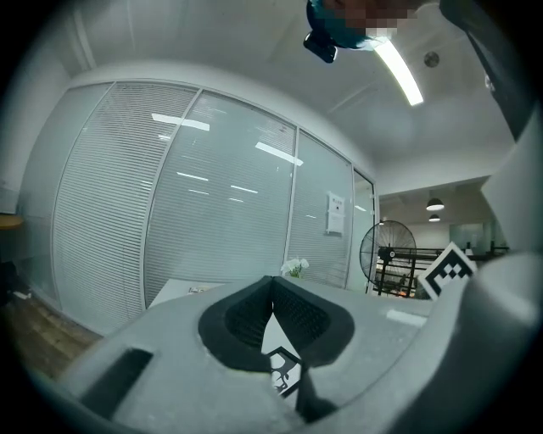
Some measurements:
How far from the camera would you say pixel [203, 108] is?
=> Depth: 846 mm.
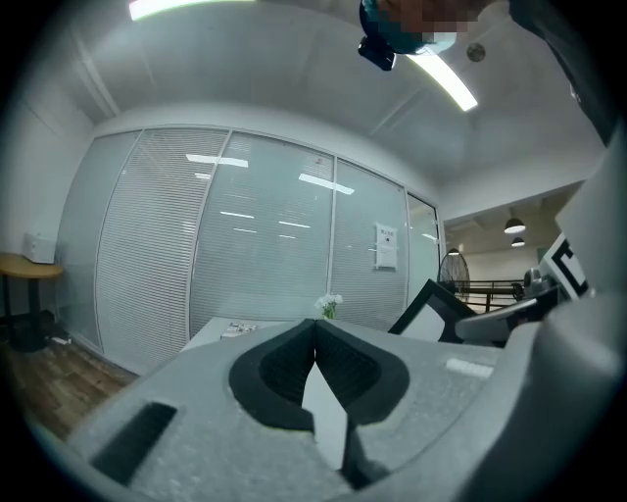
How far from the camera would you say pixel [264, 316] is?
=> Depth: 1042 mm.
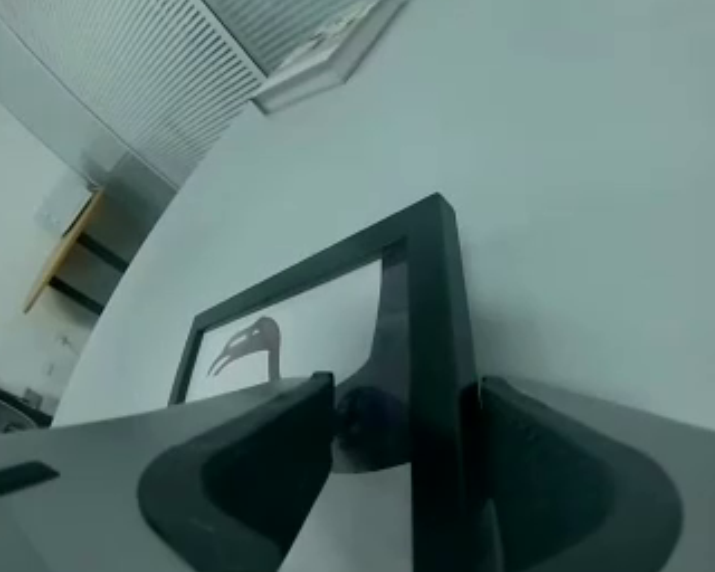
How far from the camera would you say pixel [508, 30] is?
=> Depth: 224 mm.
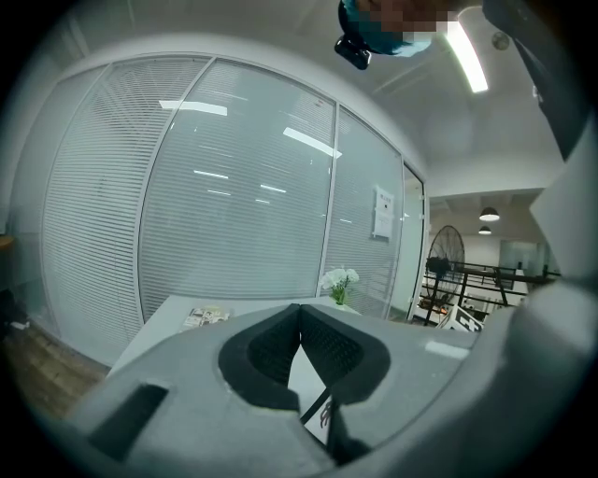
How far from the camera would you say pixel [400, 132] is?
=> Depth: 1496 mm.
